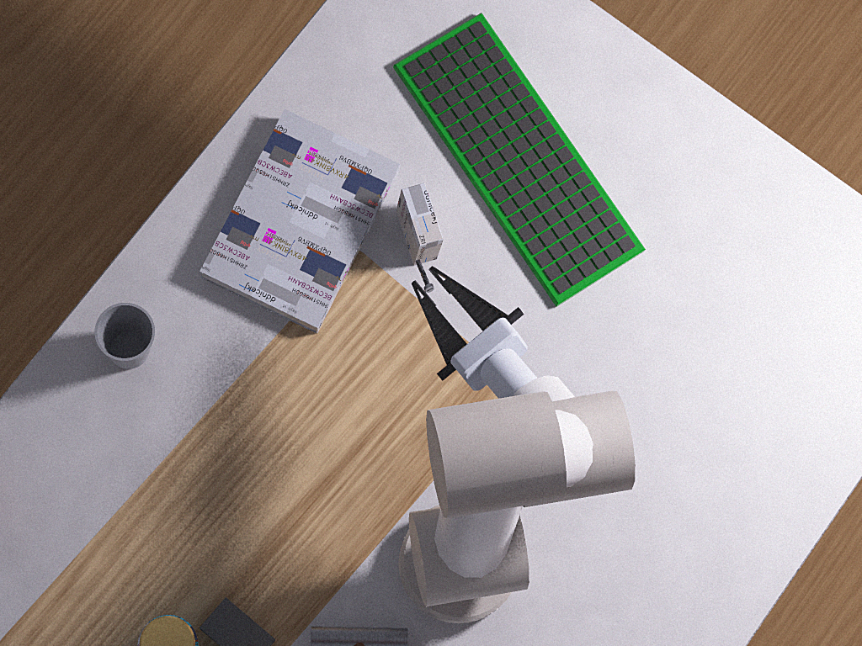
As far as I can tell, the cup @ <125, 334> is 2.5 metres from the camera.
The distance between the camera and the keyboard @ <518, 159> comes out to 2.6 metres.
The camera is separated from point <454, 92> by 2.6 metres.
The box @ <419, 224> sits 2.5 metres from the camera.
In camera coordinates, the book @ <300, 221> has a depth of 2.5 metres.
Relative to the camera, point <179, 159> is deeper than point <312, 445> by 0.9 metres.
